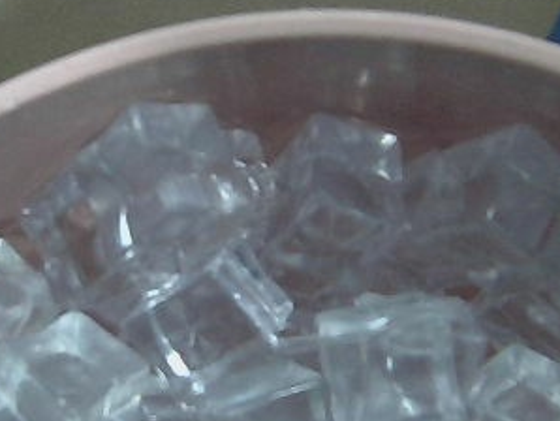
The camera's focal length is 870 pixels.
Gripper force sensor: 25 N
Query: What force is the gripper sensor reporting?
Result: 25 N
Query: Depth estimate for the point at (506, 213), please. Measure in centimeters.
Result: About 16.1 cm from the camera.
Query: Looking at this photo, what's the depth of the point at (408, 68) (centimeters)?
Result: It's 13.2 cm away.
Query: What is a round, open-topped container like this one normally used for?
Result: It is used to hold or carry loose items or liquids.
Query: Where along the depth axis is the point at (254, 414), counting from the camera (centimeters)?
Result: 16.3 cm or so.
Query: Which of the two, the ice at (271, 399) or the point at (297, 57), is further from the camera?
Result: The ice at (271, 399) is the farther one.
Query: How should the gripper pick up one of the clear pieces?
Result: Gently but firmly, as it may slip.
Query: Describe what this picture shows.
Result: A close view of a pink-rimmed round container filled with clear, chunky pieces that look like ice cubes.
